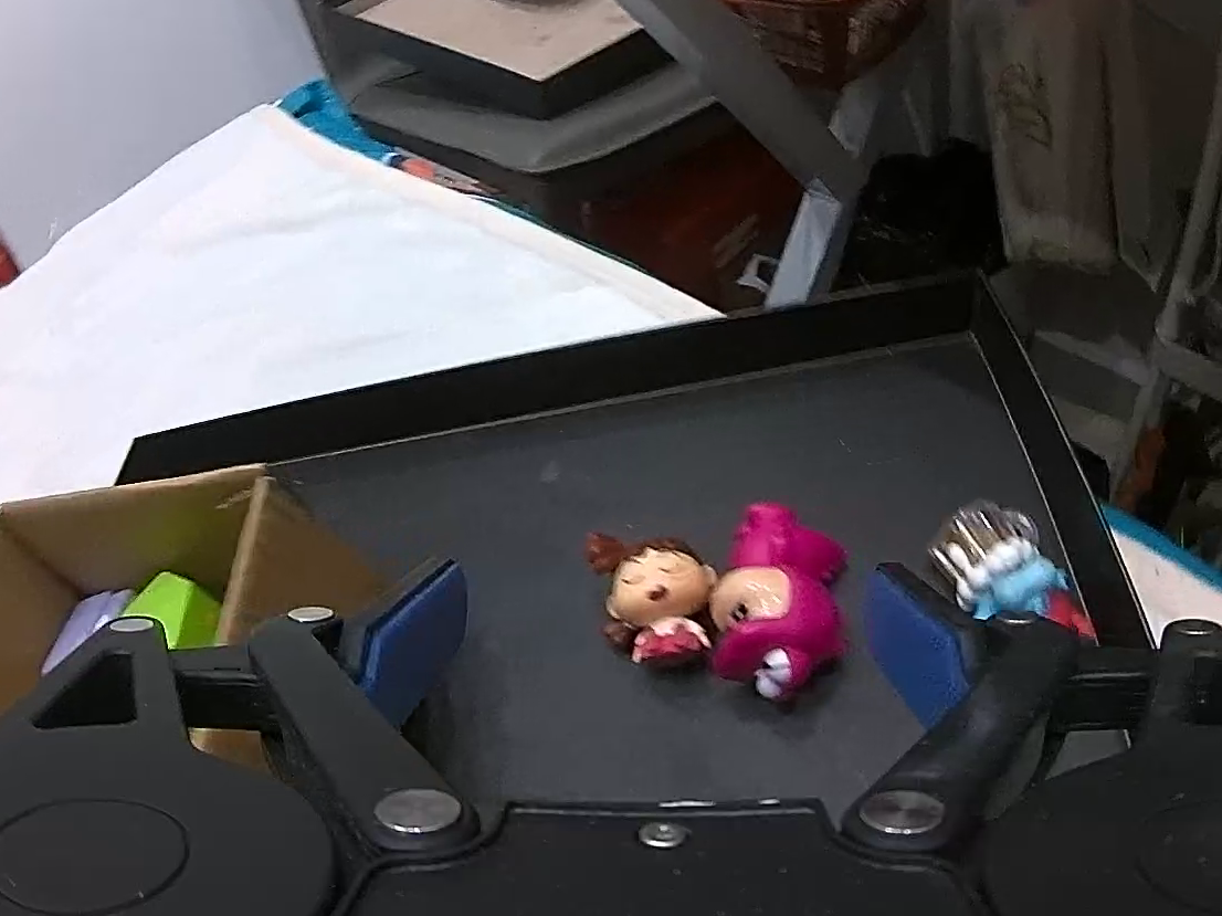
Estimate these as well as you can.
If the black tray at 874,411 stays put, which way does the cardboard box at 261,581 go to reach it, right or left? right
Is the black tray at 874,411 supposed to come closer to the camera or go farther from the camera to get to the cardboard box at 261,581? closer
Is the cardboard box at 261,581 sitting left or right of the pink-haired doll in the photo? left
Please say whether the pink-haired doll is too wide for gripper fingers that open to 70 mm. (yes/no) No.
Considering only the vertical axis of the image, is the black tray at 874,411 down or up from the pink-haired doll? up
